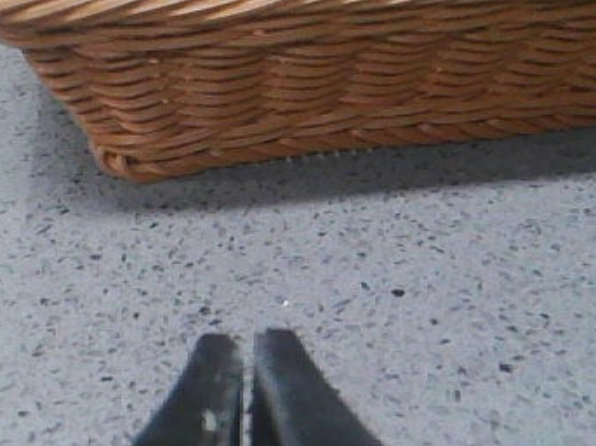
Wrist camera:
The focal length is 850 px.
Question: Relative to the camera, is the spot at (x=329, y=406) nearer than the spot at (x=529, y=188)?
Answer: yes

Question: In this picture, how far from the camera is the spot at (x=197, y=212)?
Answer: 0.227m

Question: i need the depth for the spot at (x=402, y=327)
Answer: 0.194m

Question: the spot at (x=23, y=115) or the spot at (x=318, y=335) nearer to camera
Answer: the spot at (x=318, y=335)

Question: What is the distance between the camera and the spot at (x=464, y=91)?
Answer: 0.228m

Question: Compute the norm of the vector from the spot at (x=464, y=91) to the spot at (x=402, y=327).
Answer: 0.070m

